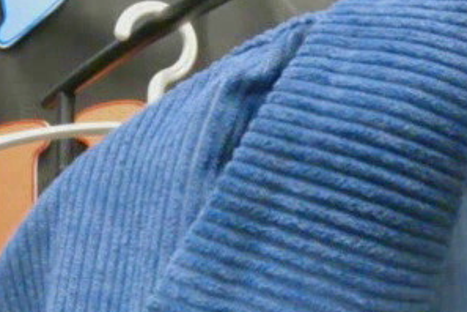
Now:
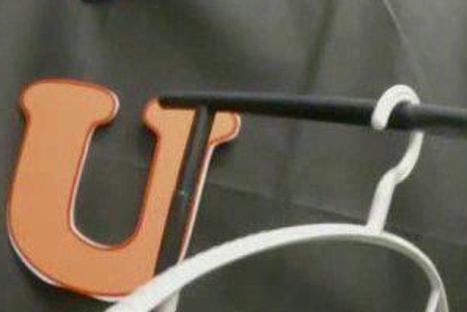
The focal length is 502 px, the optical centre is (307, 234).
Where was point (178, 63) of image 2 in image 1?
[93, 79]
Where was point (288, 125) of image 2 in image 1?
hidden
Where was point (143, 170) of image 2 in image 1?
hidden
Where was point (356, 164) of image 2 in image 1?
hidden
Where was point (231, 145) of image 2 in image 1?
hidden
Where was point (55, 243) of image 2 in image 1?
hidden
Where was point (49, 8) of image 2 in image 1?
out of view
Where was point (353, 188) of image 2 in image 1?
hidden
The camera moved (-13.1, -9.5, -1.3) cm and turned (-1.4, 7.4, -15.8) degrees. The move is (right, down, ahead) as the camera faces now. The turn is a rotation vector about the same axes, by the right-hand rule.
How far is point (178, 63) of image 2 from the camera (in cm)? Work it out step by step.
In image 1: (93, 79)
Lens distortion: too large to triangulate
Estimated depth: about 57.5 cm
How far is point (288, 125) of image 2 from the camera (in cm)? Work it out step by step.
In image 1: hidden, so can't triangulate
Estimated depth: about 56.7 cm
